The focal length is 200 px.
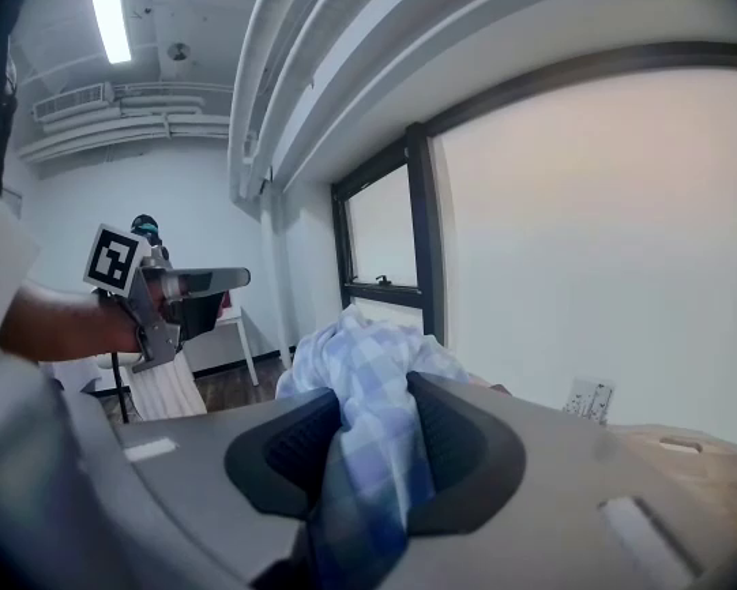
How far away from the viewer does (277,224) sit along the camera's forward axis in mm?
2077

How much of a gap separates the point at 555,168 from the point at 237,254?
2689mm

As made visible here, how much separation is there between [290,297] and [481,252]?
201.4 cm

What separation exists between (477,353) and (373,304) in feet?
2.640

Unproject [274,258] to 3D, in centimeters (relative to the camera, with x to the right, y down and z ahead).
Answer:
(-94.8, -36.4, 196.5)

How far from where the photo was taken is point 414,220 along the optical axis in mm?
952

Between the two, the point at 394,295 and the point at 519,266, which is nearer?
the point at 519,266

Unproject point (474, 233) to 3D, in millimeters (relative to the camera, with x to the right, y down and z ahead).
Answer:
(467, -269, 817)

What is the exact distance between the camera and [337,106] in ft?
2.898

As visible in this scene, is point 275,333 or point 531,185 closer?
point 531,185

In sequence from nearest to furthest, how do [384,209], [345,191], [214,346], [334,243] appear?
[384,209], [345,191], [334,243], [214,346]

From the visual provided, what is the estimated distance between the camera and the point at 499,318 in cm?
79.3

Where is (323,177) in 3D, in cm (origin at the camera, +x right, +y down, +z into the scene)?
(-35.1, -88.7, 142.0)

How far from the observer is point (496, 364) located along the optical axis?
2.733 feet

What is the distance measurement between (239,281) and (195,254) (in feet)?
7.885

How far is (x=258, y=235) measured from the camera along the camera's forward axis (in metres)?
2.214

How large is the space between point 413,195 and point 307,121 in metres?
0.818

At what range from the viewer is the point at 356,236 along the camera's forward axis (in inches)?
61.60

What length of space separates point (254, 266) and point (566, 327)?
2.677m

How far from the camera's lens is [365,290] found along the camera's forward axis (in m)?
1.500

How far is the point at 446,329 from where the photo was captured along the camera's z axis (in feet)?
3.382

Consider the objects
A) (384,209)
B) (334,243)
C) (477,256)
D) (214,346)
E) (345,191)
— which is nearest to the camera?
(477,256)

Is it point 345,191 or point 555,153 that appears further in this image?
point 345,191
